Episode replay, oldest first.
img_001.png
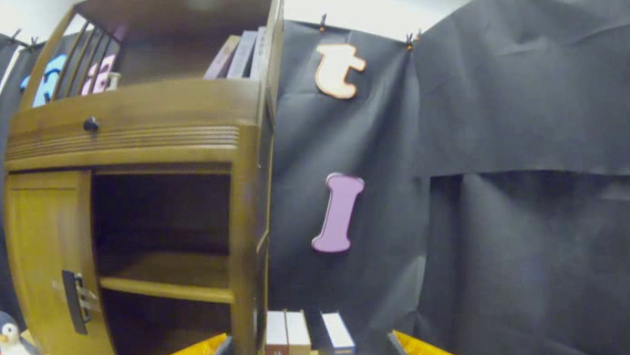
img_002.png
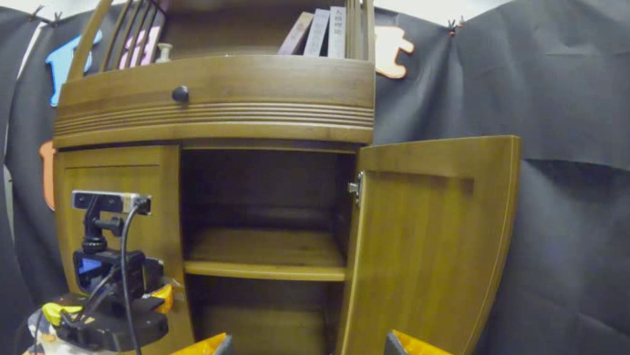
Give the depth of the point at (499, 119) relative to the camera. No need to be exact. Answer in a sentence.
From the viewpoint of this photo, the point at (499, 119) is 86 cm away.
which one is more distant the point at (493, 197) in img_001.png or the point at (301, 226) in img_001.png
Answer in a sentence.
Of the point at (493, 197) in img_001.png and the point at (301, 226) in img_001.png, the more distant from the viewpoint is the point at (301, 226) in img_001.png.
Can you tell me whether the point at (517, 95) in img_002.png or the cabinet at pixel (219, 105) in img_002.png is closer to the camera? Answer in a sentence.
Comparing the point at (517, 95) in img_002.png and the cabinet at pixel (219, 105) in img_002.png, the smaller distance from the camera belongs to the cabinet at pixel (219, 105) in img_002.png.
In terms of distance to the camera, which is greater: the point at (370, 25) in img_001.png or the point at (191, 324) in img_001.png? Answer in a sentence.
Between the point at (370, 25) in img_001.png and the point at (191, 324) in img_001.png, the greater distance from the camera belongs to the point at (370, 25) in img_001.png.
